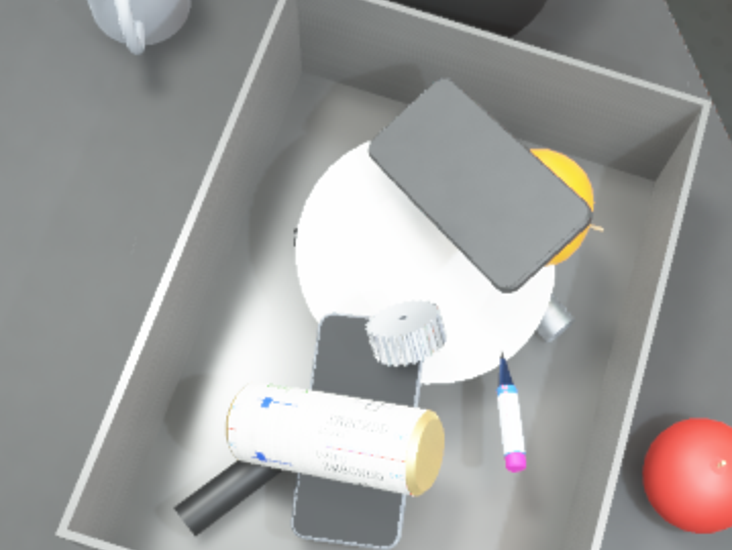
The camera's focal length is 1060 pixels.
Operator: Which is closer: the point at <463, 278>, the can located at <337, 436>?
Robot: It looks like the can located at <337, 436> is nearer.
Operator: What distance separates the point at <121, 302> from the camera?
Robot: Somewhere near 78.0 cm.
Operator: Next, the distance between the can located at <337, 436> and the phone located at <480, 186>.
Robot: My estimate is 18.6 cm.
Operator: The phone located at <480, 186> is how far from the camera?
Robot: That's 68.5 cm.
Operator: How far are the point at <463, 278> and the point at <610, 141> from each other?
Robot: Straight line: 15.7 cm.
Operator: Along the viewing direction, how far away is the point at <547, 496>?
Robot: Depth: 73.0 cm.
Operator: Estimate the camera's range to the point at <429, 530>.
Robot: Approximately 72.1 cm.
